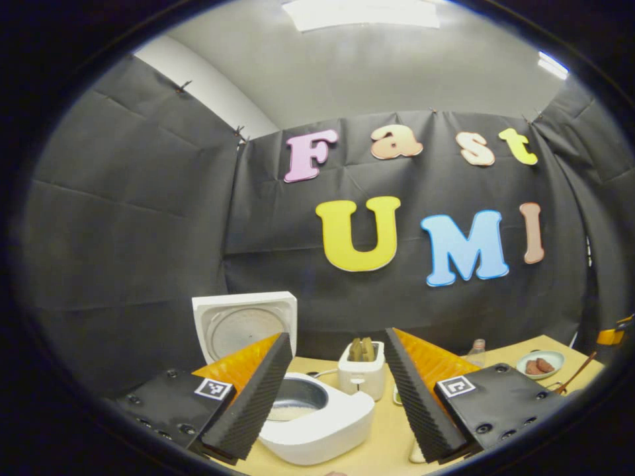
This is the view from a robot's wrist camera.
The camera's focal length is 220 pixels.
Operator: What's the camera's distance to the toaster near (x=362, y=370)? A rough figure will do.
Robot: About 43 centimetres.
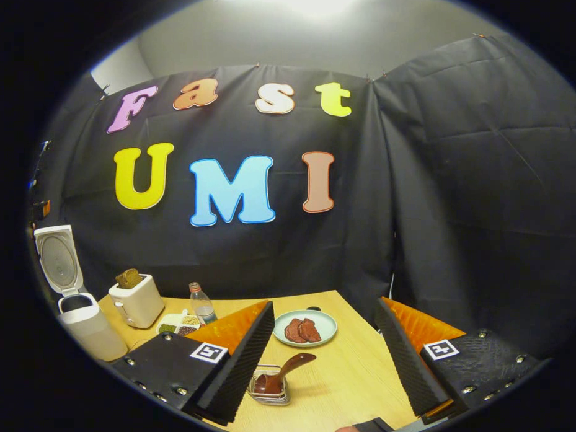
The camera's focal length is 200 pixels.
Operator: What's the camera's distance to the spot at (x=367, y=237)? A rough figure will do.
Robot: About 88 centimetres.
